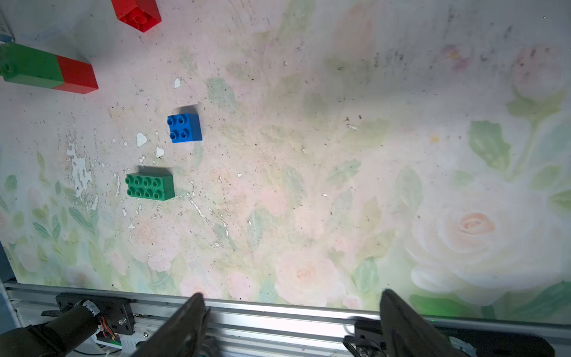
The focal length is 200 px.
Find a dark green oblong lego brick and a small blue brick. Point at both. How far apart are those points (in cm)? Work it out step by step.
Dark green oblong lego brick: at (151, 186), depth: about 28.8 cm
Small blue brick: at (183, 123), depth: about 25.3 cm
Gap across the image: about 9.9 cm
Depth gap = 28.8 - 25.3 = 3.5 cm
Distance = sqrt(gap across the image^2 + depth gap^2) = sqrt(9.9^2 + 3.5^2) = 10.5 cm
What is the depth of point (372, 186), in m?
0.230
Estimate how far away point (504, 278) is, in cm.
21.5
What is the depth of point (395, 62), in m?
0.201
